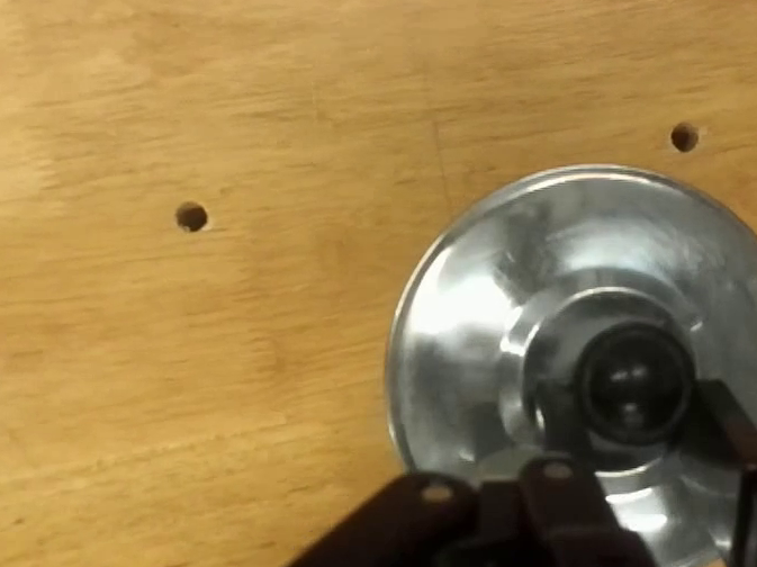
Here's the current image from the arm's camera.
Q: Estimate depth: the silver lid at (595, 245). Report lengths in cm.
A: Somewhere near 18.7 cm.
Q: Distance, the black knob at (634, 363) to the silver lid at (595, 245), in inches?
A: Roughly 1.2 in in a straight line.
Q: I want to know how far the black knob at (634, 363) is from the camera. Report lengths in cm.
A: Estimated at 17.1 cm.
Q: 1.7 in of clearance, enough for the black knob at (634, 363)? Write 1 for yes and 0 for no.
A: 1
